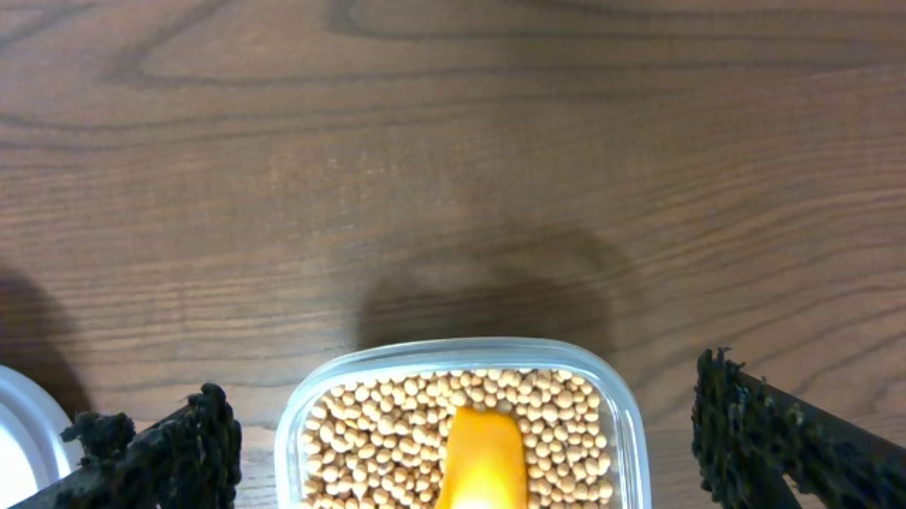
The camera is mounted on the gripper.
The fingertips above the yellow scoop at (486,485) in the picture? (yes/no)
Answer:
Yes.
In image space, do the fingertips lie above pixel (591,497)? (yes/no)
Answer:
Yes.
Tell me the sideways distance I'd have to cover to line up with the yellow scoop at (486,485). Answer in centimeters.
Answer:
1.5 to the right
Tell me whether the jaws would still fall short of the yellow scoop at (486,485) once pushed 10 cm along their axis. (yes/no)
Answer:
No.
